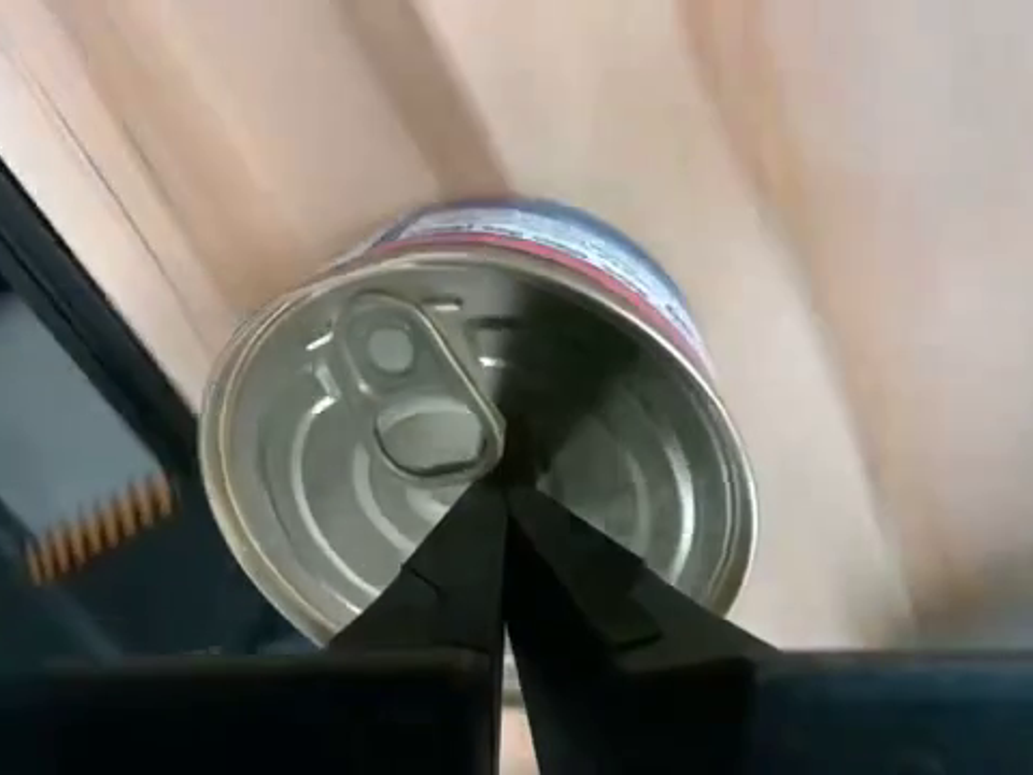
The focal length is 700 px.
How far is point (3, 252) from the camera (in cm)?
13.6
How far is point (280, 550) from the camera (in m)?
0.116
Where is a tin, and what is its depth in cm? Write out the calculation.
Pixel: (498, 315)
Opposite edges: (201, 436), (718, 397)
Apparent size = √((718 - 201)² + (436 - 397)²) = 518 px
True size ≈ 7.6 cm
Depth = focal length · true size / apparent size = 700 · 7.6 / 518 = 10.3 cm
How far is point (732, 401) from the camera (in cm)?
12.0
